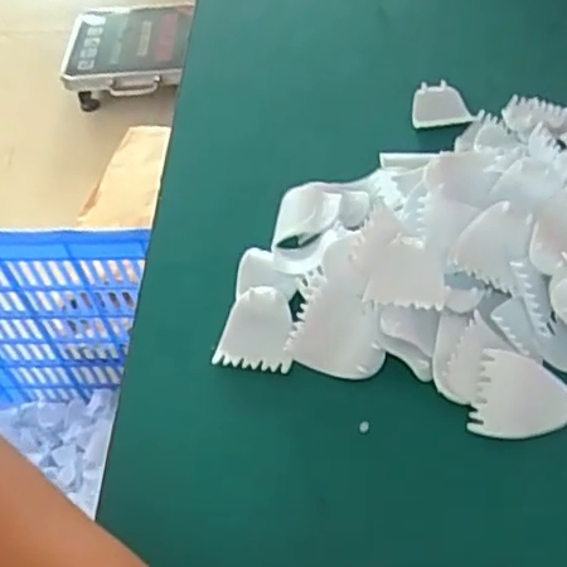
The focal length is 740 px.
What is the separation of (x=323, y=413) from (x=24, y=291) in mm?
727

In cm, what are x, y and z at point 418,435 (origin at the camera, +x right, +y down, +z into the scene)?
(6.5, 7.3, 34.6)

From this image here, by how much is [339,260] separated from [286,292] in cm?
3.8

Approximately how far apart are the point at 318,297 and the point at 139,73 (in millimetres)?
1342

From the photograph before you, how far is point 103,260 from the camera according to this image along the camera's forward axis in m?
0.94

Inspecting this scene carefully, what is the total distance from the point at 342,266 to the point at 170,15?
149.5cm

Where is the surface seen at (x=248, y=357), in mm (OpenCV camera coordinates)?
(-17, 38, 377)

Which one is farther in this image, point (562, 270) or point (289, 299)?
point (289, 299)

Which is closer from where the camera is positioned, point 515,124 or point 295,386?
point 295,386

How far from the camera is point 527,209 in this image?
0.38 meters

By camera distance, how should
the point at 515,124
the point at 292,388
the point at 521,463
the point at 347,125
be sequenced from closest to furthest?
the point at 521,463 → the point at 292,388 → the point at 515,124 → the point at 347,125

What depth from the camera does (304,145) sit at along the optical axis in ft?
2.58

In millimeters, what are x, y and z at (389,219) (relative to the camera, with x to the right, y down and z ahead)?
(56, -33, 384)

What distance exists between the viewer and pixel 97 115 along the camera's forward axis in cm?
164.2

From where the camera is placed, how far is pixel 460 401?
34.4cm

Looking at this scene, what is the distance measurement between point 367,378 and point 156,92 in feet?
4.49

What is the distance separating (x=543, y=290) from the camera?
0.37 m

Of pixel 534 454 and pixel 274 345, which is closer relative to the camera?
pixel 534 454

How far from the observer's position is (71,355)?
1113 mm

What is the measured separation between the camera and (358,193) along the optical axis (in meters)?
0.44

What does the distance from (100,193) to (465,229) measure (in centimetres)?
119.8

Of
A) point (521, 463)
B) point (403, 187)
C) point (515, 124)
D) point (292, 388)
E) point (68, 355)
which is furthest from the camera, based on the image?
point (68, 355)

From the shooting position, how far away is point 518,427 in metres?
0.34
